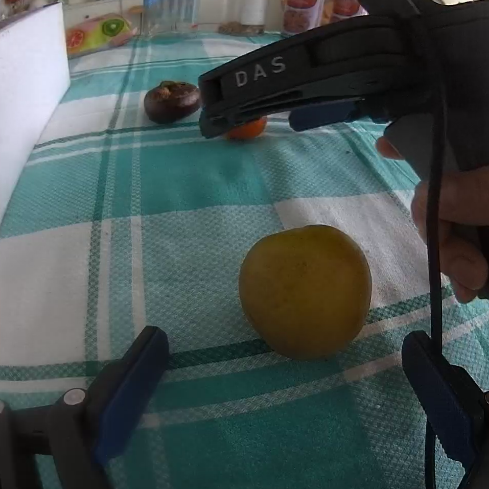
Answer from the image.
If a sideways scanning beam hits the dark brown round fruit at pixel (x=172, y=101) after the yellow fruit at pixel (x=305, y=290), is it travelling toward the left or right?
left
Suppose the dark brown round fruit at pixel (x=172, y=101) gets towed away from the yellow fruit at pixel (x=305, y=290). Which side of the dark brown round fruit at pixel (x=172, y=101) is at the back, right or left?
right
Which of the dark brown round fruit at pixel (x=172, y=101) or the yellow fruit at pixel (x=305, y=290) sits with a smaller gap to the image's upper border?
the dark brown round fruit
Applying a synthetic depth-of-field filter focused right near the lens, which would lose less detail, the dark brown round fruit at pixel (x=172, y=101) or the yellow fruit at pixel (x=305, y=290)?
the yellow fruit
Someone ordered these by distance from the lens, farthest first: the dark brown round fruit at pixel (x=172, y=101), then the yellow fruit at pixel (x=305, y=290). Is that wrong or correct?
correct
